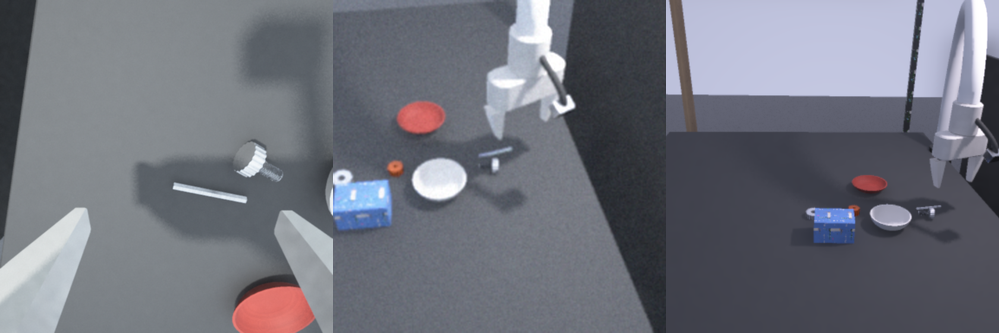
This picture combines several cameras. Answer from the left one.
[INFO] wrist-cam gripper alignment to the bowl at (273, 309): 135 mm right, then 231 mm down
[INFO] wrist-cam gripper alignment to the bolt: 60 mm right, then 5 mm up
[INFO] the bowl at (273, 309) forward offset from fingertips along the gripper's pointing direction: 85 mm
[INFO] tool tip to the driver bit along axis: 84 mm
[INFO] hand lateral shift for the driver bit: 31 mm right
